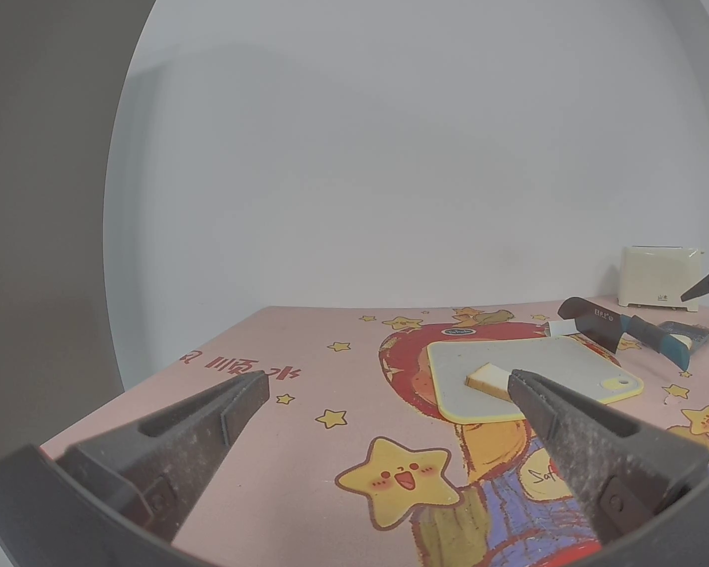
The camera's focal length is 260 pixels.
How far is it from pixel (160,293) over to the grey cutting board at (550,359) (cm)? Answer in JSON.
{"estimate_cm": 95.9}
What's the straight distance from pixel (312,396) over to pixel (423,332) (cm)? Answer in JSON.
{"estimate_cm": 26.3}
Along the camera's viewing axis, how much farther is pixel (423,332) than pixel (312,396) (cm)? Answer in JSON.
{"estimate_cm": 19.2}
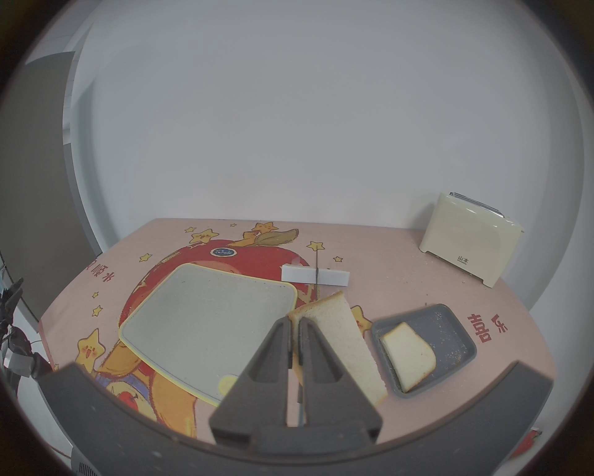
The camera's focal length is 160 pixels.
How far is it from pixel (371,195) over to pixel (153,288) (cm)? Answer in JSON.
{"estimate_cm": 57.6}
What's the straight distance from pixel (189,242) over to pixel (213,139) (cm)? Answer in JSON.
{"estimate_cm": 30.1}
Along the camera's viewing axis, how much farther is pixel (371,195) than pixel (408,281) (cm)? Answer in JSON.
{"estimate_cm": 16.2}
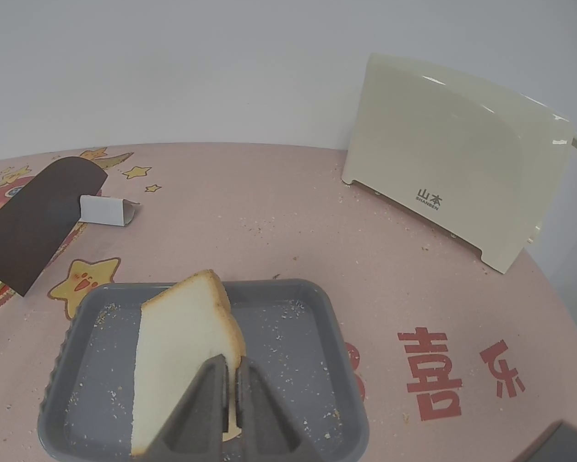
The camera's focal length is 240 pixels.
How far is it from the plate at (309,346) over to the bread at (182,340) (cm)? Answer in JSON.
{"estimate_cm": 7.4}
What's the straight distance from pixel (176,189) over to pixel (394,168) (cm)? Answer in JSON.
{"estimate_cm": 24.7}
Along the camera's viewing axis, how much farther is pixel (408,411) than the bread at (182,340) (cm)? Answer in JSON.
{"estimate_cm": 2.0}
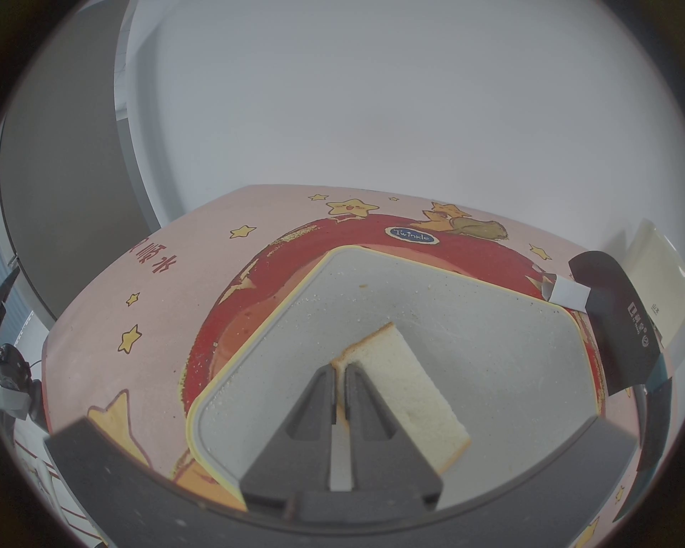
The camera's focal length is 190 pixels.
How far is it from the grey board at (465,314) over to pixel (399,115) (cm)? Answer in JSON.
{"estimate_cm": 34.6}
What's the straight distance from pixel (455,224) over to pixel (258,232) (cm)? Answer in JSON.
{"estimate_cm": 27.9}
